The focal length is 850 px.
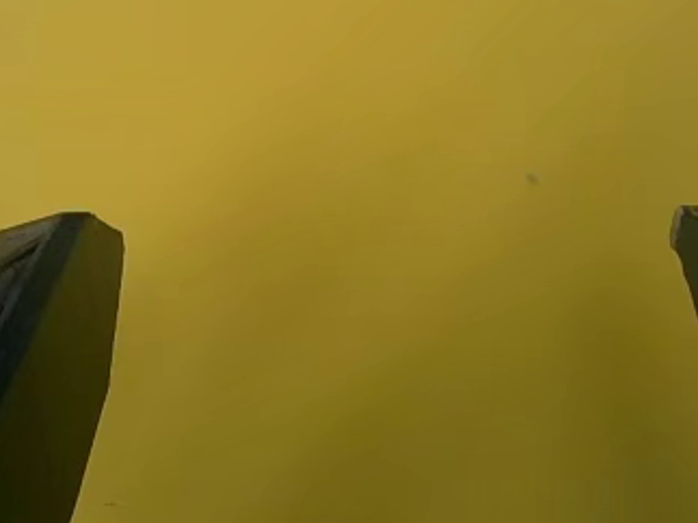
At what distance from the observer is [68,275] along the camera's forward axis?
0.079 metres

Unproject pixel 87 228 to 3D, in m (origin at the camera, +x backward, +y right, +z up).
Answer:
(-0.086, -0.027, 0.003)

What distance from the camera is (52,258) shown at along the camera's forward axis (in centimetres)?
7.8

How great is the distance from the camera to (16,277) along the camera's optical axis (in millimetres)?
73

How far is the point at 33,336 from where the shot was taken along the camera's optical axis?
70mm

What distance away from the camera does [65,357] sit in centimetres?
7.9

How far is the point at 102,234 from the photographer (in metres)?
0.093

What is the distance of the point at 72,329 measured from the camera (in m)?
0.081

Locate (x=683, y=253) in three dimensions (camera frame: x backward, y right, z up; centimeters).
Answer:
(-10.1, 3.9, 0.1)

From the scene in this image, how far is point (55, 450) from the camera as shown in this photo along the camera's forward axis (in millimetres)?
77

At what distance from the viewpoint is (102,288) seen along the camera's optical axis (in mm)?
93
